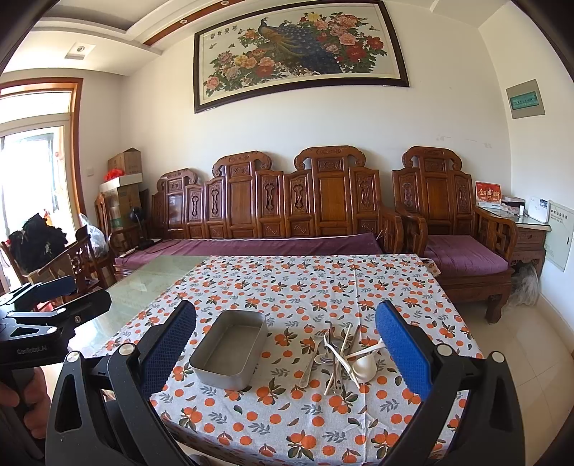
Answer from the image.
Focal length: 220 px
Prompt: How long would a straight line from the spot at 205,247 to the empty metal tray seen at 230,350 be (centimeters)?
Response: Roughly 121.8 centimeters.

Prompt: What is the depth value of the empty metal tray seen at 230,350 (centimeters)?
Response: Roughly 46.9 centimeters.

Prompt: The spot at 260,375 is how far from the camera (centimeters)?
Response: Roughly 39.6 centimeters.

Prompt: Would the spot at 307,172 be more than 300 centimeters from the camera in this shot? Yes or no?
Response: No.

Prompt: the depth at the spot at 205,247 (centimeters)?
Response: Roughly 157.2 centimeters.

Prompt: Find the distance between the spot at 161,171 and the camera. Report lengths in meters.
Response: Roughly 1.915 meters.

